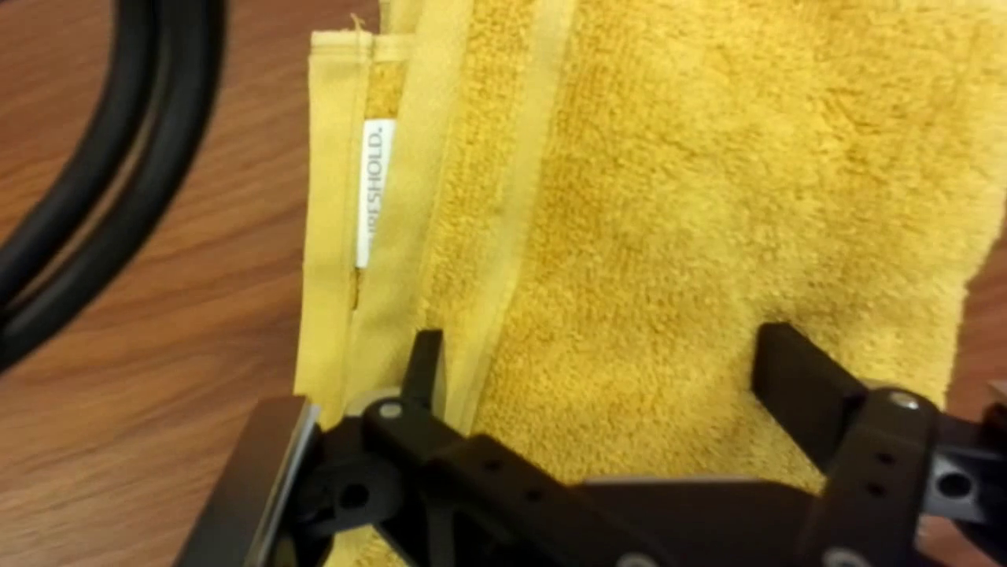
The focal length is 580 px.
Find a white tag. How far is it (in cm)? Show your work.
Position in the image: (379, 128)
Endpoints: (356, 265), (380, 119)
Apparent size = √((380 - 356)² + (265 - 119)²) = 148 px
Real size ≈ 4.2 cm
Distance from the camera = focal length · real size / apparent size = 580 · 4.2 / 148 = 16.5 cm
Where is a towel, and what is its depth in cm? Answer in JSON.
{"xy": [694, 170], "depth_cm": 15.6}
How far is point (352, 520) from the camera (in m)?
0.115
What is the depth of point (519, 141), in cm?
15.7
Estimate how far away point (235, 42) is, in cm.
17.8
